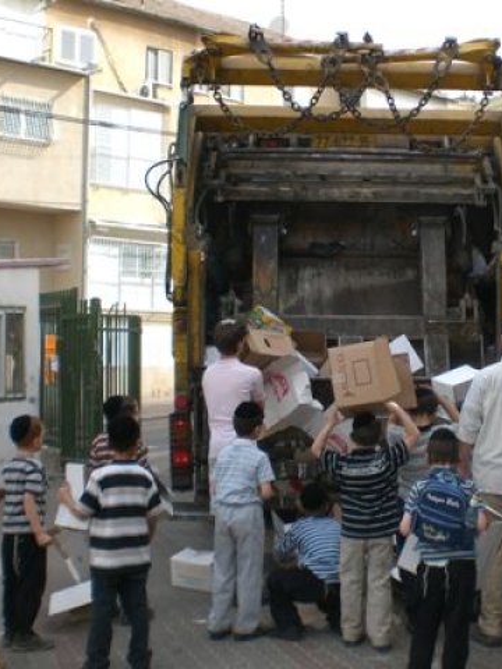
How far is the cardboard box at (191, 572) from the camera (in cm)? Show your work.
Edge pixels: (191, 548), (191, 590)
Physical span ≈ 26.7 cm
Apparent span = 590 − 548 = 42 px
Focal length ≈ 1170 px
Depth = focal length × physical span / apparent span = 1170 × 26.7 / 42 = 743.8 cm
